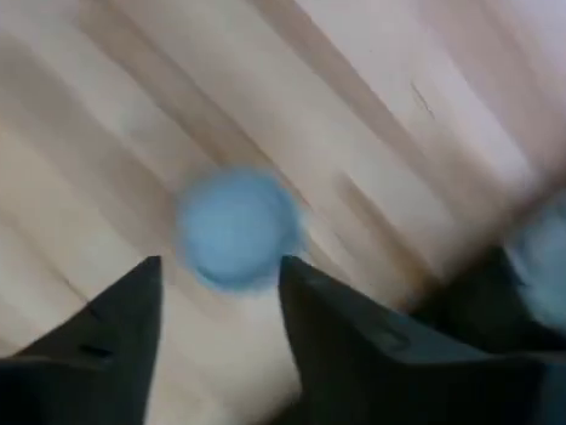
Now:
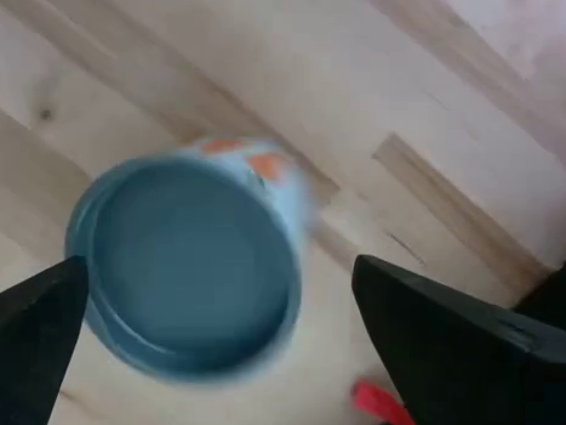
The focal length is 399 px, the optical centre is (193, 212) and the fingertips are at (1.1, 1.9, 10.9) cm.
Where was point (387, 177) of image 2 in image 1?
[339, 201]
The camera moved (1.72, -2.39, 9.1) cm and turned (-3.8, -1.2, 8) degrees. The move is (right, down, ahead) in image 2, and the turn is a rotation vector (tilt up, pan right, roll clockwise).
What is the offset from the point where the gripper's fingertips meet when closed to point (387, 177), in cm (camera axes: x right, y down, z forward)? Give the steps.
Match in image 1: (339, 201)
Lens distortion: small
Corrected for the turn = (339, 201) rotated by (3.8, 1.2, -8) degrees = (345, 153)
Parallax in x = 345 - 387 = -42 px
Pixels from centre = 345 - 193 = 152 px
Depth = (focal length * move right - pixels from centre * move ahead) / parallax = (399 * 1.72 - 152 * 9.1) / (-42) = (686.28 - 1383.2) / (-42) = -696.92 / (-42) = 16.6 cm
Right of the camera = (x - centre x) * depth / focal length = (387 - 193) * 16.6 / 399 = 8.1 cm
Down from the camera = (y - centre y) * depth / focal length = (177 - 212) * 16.6 / 399 = -1.5 cm
Offset = (right, down, depth) - fingertips = (8.1, -1.5, 16.6) - (1.1, 1.9, 10.9) = (7.0, -3.4, 5.7) cm
If I closed now, would that point be between the fingertips? no
